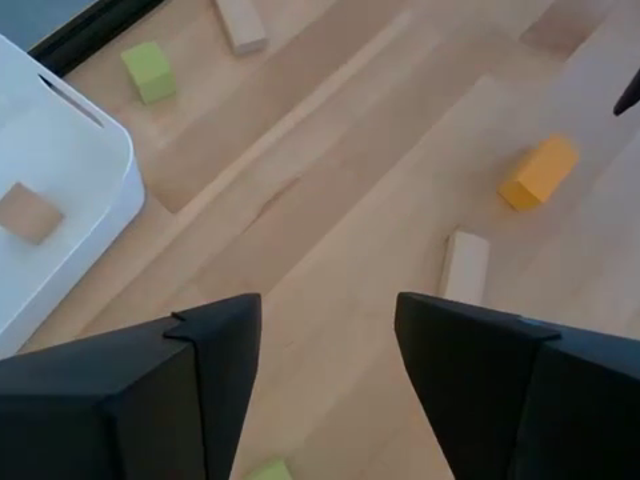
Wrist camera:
Of the pair the point at (x=378, y=456) and the point at (x=611, y=307), the one farther out is the point at (x=611, y=307).
Straight-line distance, the point at (x=378, y=456) to the point at (x=611, y=307): 24.0 cm.
The distance from the camera to the point at (x=623, y=167) is 42.2 cm.
The distance from the camera to the point at (x=476, y=427) is 7.9 cm.
distance from the point at (x=623, y=167) to the point at (x=298, y=330) is roughly 34.0 cm
The picture puts the point at (x=298, y=330) at a depth of 33.0 cm.
